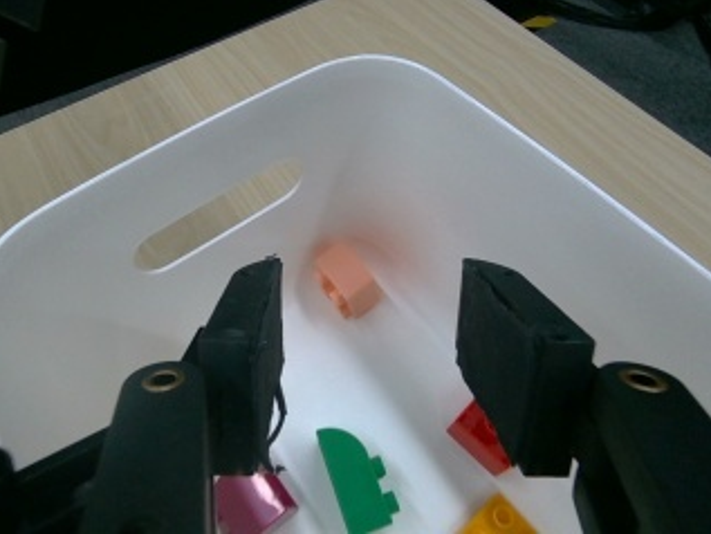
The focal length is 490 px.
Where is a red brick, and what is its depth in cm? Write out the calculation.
Pixel: (476, 431)
Endpoints: (459, 416), (508, 465)
Size in the image = sqrt((508 - 459)**2 + (465 - 416)**2) = 69 px
True size ~ 3.1 cm
Depth = focal length * true size / size in the image = 490 * 3.1 / 69 = 22.0 cm
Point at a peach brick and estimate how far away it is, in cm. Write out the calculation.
Pixel: (351, 277)
Endpoints: (324, 245), (367, 313)
Size in the image = sqrt((367 - 324)**2 + (313 - 245)**2) = 80 px
True size ~ 4.7 cm
Depth = focal length * true size / size in the image = 490 * 4.7 / 80 = 28.8 cm
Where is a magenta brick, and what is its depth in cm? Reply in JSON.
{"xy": [250, 501], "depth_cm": 22.1}
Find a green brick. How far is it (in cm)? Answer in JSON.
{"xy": [355, 470], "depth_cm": 22.6}
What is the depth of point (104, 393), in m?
0.197
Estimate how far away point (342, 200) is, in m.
0.255
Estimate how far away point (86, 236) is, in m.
0.174
